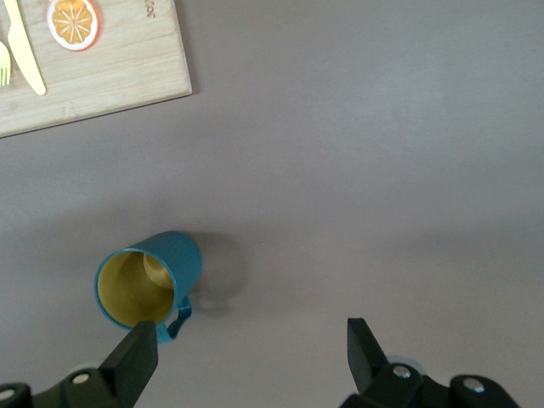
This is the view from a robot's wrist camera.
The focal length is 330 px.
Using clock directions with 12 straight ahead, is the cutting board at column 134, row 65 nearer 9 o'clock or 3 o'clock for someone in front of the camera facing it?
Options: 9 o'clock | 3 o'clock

3 o'clock

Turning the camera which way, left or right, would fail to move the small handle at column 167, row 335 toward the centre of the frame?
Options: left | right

right

